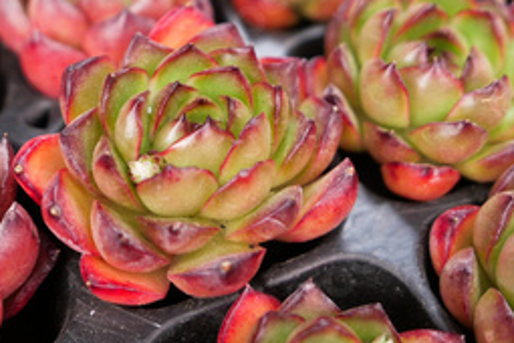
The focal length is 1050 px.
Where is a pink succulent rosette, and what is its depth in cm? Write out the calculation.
Position in the image: (186, 164)
Edges: (33, 196), (339, 128)
Apparent size = √((339 - 33)² + (196 - 128)²) = 313 px
Real size ≈ 5.0 cm
Distance = focal length × real size / apparent size = 1050 × 5.0 / 313 = 16.8 cm
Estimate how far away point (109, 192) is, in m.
0.164
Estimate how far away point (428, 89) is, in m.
0.184
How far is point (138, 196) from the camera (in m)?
0.166
